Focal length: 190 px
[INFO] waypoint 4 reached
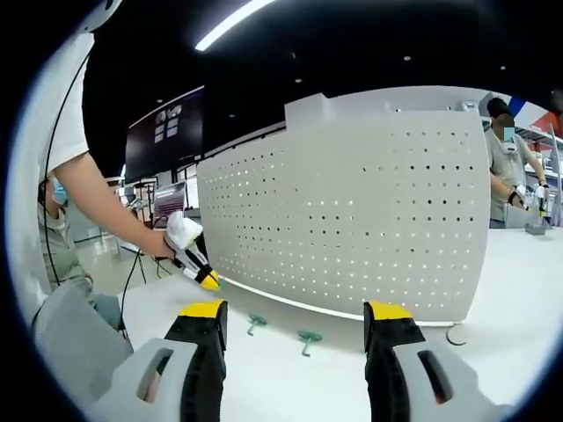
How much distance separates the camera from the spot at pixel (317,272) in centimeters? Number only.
35.0
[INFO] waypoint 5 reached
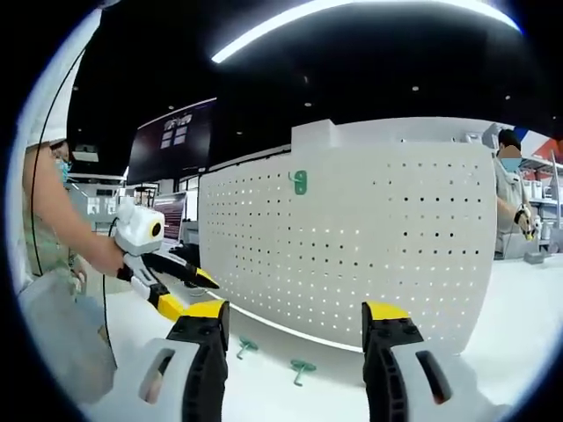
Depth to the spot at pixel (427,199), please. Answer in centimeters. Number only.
22.1
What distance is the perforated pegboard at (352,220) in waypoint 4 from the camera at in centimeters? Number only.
29.7
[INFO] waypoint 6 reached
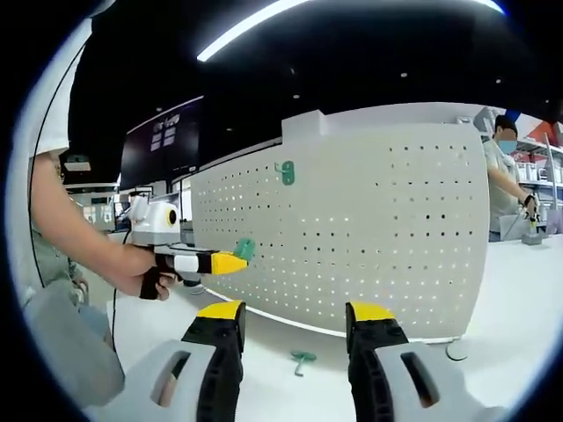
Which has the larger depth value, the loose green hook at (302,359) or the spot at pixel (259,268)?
spot at pixel (259,268)
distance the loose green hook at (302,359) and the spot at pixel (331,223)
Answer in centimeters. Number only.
23.5
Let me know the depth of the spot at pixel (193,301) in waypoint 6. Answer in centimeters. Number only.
44.8
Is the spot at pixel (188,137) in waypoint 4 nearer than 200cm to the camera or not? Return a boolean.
true
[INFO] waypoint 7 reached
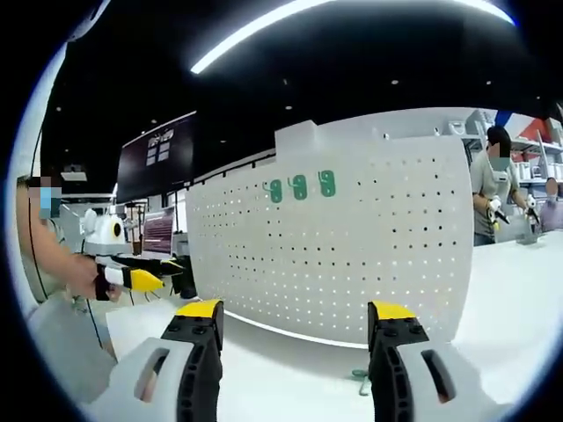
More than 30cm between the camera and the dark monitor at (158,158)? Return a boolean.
true
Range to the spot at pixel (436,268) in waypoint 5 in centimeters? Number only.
21.0
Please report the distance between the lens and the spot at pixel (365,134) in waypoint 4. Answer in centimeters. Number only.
25.9
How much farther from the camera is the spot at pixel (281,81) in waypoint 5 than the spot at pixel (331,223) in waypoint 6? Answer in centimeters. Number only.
183.6
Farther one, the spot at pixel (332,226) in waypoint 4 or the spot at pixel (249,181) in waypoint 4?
spot at pixel (249,181) in waypoint 4
